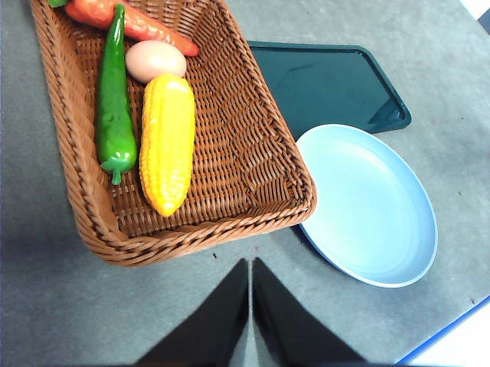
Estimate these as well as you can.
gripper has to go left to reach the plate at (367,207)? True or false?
false
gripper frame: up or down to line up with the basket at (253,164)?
down
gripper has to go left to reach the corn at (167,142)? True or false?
true
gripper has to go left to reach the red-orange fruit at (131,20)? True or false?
true
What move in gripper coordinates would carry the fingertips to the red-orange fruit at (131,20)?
left: 12.0 centimeters, up: 10.2 centimeters and forward: 27.8 centimeters
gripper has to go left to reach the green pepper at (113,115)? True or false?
true
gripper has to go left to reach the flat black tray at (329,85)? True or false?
false
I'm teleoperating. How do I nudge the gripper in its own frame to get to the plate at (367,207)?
right: 14.2 centimeters, down: 10.5 centimeters and forward: 28.4 centimeters
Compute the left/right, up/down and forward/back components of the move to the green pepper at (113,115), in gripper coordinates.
left: 11.9 centimeters, up: 2.2 centimeters and forward: 19.7 centimeters
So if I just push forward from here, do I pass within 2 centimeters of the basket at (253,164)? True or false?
false
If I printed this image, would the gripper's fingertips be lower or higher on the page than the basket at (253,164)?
lower
